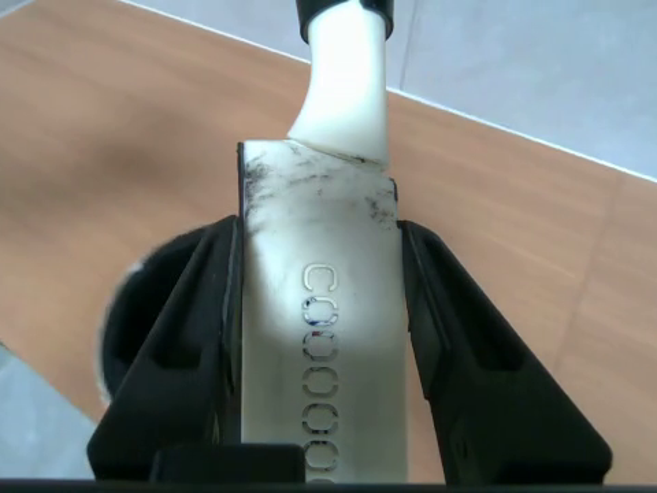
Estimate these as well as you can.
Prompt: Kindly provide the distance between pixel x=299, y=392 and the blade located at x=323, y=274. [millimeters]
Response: 30 mm

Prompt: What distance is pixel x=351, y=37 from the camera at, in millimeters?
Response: 129 mm

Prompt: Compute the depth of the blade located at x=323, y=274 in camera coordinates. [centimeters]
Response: 12 cm

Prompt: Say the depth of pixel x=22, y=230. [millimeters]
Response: 542 mm

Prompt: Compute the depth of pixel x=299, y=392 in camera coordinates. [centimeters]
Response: 11 cm

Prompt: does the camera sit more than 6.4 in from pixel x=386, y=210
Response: no

